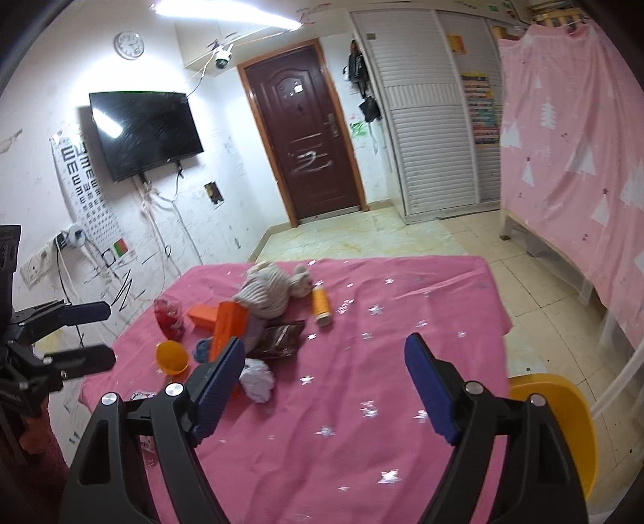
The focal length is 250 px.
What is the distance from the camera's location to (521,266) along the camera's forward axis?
4.043 ft

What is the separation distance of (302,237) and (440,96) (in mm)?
1923

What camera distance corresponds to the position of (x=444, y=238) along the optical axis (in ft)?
5.838

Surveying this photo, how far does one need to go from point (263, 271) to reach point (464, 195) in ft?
7.387

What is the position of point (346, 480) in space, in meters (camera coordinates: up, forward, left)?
(-0.138, 0.123, -0.016)

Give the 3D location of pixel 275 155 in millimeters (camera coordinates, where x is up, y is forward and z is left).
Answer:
(1298, 2446, 512)

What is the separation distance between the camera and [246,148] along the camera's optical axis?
2352 mm

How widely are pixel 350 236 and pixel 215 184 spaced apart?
4.275 ft

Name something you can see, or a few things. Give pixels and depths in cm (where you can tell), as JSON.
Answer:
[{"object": "yellow bin", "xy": [564, 407]}, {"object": "white paper", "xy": [258, 379], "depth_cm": 19.2}]

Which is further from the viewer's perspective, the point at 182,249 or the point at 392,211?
the point at 392,211

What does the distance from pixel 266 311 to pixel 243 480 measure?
18.5 centimetres

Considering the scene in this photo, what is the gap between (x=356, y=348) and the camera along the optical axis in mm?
226

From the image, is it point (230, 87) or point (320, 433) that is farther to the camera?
point (230, 87)

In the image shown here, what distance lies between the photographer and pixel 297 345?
0.247 meters

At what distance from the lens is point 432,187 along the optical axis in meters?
1.928

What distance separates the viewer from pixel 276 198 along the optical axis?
2.691m

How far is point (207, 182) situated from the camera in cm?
174.5

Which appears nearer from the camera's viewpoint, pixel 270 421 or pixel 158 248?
pixel 270 421
